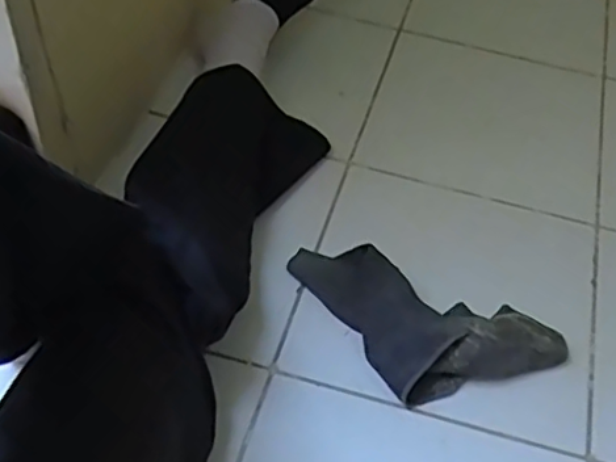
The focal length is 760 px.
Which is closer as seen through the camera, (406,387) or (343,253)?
(406,387)

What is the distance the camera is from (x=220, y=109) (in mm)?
859

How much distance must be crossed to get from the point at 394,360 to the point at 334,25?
52.7 cm

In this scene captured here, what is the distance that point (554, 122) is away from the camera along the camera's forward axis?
3.249 ft

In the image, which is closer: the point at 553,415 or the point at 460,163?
the point at 553,415

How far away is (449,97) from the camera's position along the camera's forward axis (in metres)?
1.007

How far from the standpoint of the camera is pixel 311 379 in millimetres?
719

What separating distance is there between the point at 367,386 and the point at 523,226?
0.287 metres

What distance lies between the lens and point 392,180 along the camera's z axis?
900 millimetres

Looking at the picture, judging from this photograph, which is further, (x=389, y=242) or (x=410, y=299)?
(x=389, y=242)

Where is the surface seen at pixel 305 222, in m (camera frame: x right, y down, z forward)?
(-0.003, -0.009, 0.839)

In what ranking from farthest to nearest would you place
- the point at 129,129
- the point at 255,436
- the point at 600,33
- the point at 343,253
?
the point at 600,33 > the point at 129,129 > the point at 343,253 > the point at 255,436

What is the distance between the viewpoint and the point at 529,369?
0.729 m

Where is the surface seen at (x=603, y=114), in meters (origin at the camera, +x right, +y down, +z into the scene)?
(0.398, -0.157, 1.007)

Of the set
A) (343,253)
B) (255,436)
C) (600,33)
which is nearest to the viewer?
(255,436)

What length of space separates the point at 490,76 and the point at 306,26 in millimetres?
264

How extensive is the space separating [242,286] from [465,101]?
449 millimetres

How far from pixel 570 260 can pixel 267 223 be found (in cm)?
33.8

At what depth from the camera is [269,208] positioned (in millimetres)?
838

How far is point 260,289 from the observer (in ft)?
2.557

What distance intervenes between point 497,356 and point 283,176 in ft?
1.028

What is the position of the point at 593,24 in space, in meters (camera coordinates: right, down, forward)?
(0.431, -0.313, 1.130)

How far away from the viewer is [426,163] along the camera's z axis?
92.5 cm
